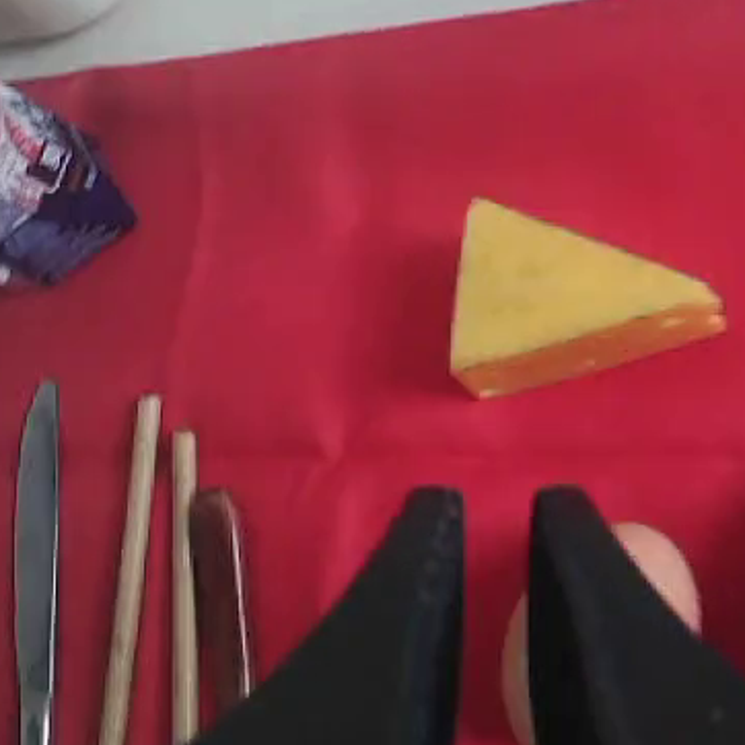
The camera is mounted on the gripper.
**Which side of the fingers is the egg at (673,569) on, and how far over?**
4.2 centimetres to the right

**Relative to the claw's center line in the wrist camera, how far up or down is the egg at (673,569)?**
7.1 centimetres down

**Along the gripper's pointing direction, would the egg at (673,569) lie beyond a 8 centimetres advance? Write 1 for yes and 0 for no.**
1

